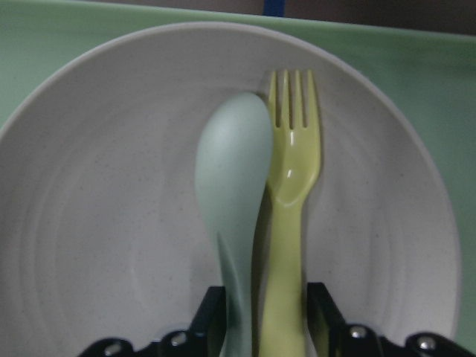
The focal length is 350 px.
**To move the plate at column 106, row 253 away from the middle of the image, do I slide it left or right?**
Left.

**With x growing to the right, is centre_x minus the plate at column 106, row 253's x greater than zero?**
Yes.

